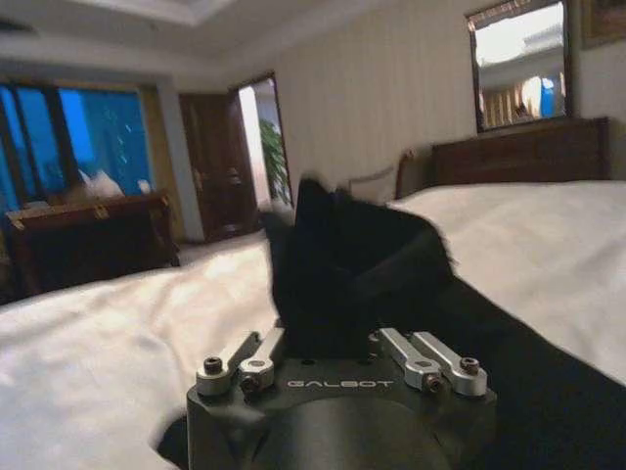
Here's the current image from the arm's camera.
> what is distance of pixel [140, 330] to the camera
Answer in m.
0.491
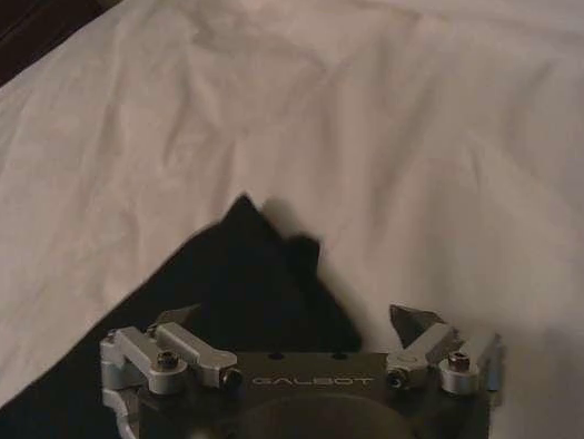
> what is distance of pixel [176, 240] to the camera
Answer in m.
0.380
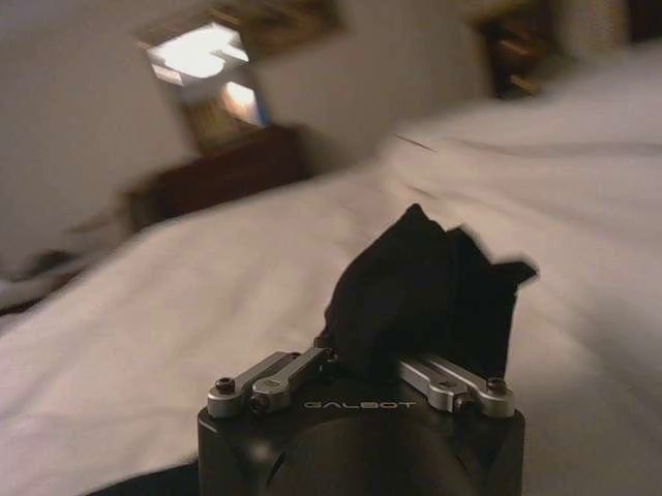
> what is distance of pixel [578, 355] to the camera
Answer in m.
0.268
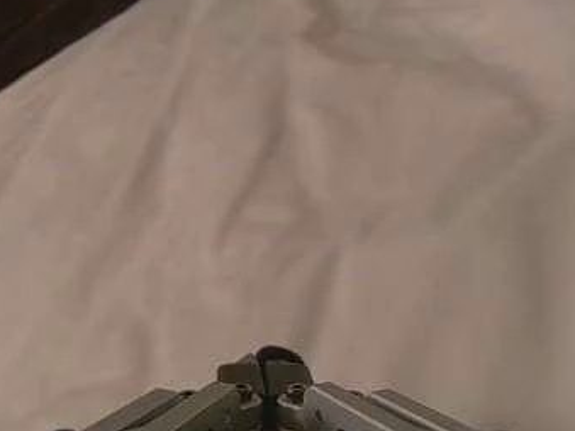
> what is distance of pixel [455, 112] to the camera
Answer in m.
0.406
